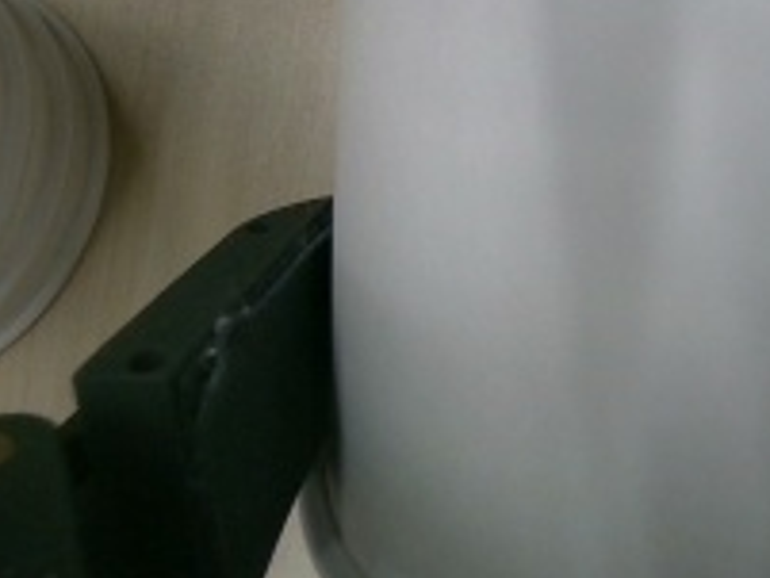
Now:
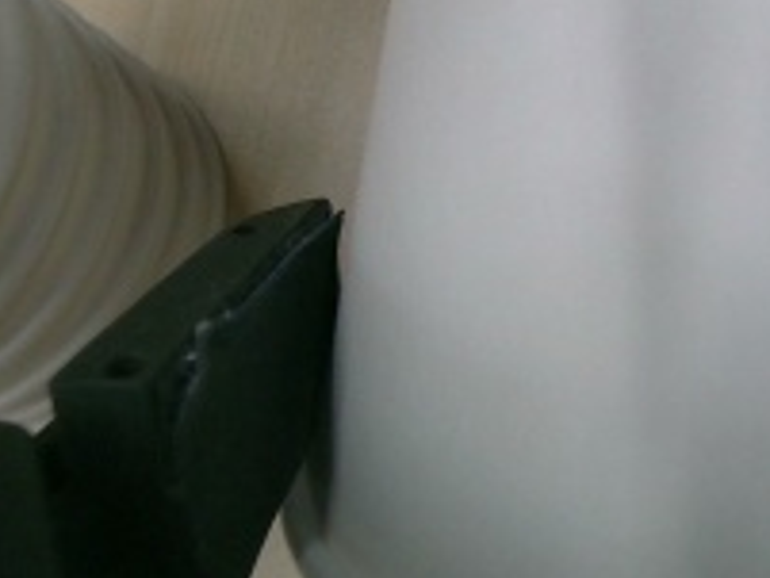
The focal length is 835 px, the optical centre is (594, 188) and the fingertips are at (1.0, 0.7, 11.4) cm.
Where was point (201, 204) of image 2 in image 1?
[89, 134]
